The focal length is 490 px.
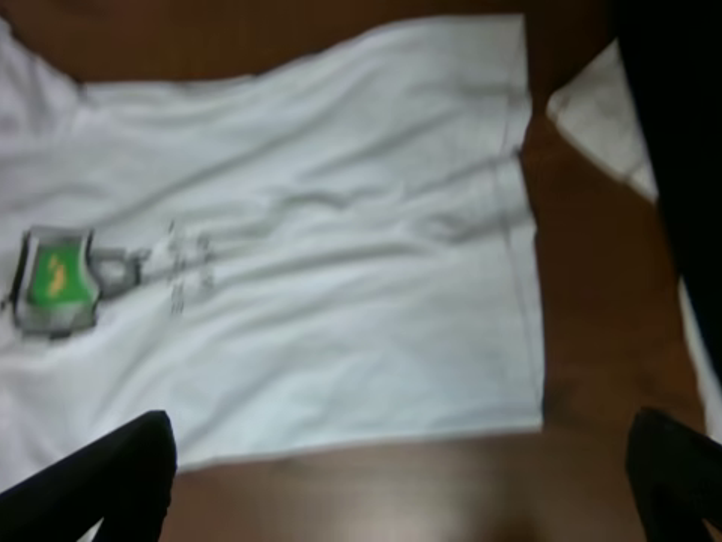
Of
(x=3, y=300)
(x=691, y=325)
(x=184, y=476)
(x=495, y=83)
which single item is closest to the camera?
(x=691, y=325)

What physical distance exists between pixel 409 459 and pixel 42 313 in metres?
0.378

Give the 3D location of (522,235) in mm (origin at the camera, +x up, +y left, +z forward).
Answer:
(29, -135, 397)

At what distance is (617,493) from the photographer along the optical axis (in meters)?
0.373

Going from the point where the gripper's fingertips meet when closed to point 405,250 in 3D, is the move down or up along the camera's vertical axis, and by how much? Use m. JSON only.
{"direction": "up", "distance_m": 0.052}

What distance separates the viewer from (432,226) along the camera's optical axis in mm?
414

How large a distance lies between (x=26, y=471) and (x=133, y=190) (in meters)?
0.290

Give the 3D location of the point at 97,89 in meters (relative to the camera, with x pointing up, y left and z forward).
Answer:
(0.177, 0.257, 0.492)

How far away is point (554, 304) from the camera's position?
39.0 centimetres

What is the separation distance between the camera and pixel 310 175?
0.440m

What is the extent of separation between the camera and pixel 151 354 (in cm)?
46.6

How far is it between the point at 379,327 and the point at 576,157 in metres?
0.217

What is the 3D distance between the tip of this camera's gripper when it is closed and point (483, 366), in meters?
0.322

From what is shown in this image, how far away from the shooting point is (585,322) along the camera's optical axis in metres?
0.383

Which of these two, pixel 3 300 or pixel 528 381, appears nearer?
pixel 528 381

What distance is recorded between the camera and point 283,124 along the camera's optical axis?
44.8 centimetres

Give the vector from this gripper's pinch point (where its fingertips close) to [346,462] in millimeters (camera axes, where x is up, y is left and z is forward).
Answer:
(-131, 18, 327)

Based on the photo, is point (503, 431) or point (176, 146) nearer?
point (503, 431)

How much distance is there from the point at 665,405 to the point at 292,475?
0.315m

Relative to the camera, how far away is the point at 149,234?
472 mm

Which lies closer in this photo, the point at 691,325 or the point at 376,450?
the point at 691,325

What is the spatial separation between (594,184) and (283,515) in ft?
1.273

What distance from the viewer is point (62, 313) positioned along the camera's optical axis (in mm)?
488

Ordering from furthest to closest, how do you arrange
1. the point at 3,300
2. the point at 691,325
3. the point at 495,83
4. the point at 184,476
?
the point at 3,300 > the point at 184,476 > the point at 495,83 > the point at 691,325

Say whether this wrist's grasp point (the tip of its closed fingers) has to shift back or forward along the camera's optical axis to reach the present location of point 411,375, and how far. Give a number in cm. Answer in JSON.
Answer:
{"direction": "forward", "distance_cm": 31.8}

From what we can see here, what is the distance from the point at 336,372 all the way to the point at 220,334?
0.113m

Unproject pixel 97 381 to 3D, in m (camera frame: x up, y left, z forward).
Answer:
(-0.104, 0.248, 0.477)
